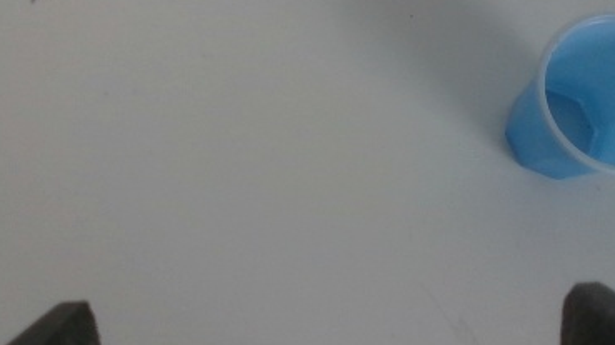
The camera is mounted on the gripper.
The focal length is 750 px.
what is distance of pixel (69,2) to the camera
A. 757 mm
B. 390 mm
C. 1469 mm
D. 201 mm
B.
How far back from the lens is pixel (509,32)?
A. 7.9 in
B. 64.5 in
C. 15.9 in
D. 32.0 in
C.
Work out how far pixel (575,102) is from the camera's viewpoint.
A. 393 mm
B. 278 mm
A.
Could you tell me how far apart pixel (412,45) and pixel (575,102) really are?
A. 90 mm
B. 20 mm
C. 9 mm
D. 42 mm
A.
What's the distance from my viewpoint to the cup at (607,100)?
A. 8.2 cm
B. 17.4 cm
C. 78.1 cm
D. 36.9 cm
D.
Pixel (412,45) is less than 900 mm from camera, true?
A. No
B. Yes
B.
